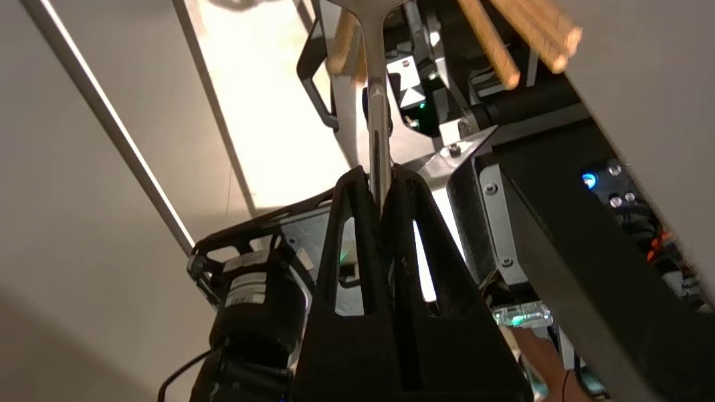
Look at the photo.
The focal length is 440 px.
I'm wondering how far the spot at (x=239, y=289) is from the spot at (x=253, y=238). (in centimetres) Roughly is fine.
5 cm or so.

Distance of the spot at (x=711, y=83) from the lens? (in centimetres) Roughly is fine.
Depth: 13 cm.

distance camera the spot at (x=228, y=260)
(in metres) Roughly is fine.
0.44 m or so.

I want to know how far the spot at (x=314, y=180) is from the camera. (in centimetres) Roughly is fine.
The depth is 130 cm.

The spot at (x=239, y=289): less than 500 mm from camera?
Yes.

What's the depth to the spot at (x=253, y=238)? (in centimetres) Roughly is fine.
43 cm from the camera.

